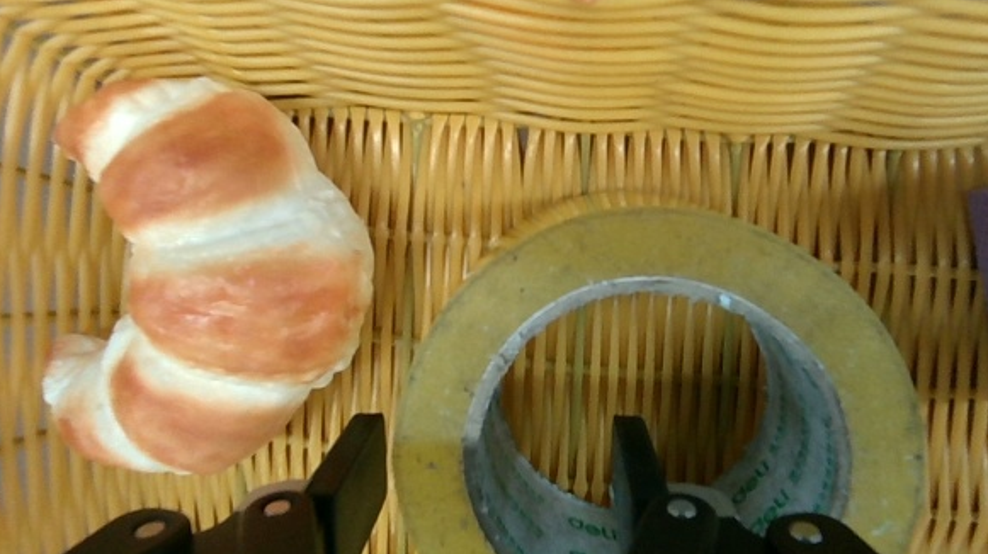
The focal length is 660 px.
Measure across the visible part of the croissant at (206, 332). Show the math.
Real span ≈ 9.2 cm
Opposite edges: (198, 473), (222, 84)
Apparent span = √((222 − 198)² + (473 − 84)²) = 390 px
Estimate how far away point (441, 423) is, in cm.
13.9
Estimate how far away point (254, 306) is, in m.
0.14
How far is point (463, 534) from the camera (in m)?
0.14
